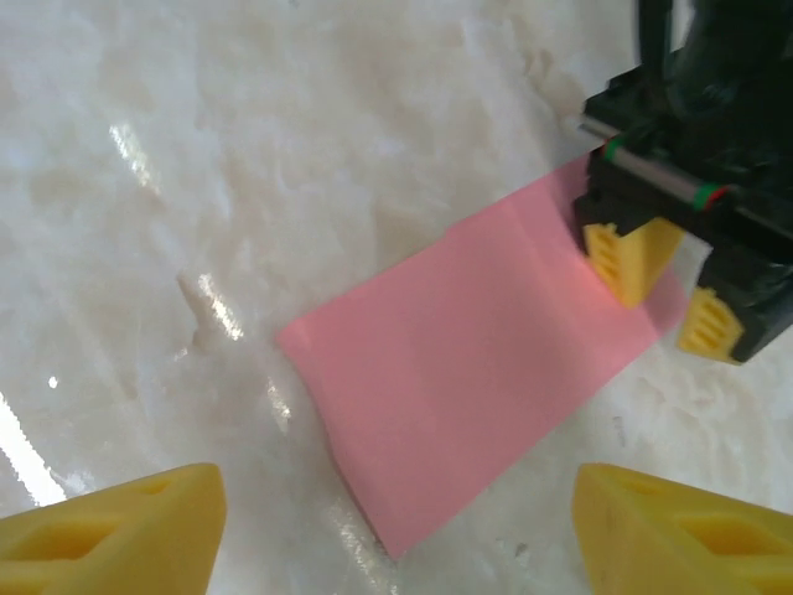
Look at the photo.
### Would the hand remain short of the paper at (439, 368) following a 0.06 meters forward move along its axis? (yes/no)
yes

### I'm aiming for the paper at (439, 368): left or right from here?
Pretty sure it's right.

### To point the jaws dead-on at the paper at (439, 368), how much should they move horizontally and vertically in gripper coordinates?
The gripper should go 0.017 meters to the right and 0.038 meters down.

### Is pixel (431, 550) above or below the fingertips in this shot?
In the shot, pixel (431, 550) is below the fingertips.

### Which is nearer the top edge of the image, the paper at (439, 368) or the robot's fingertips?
The paper at (439, 368) is closer to the top edge than the robot's fingertips.

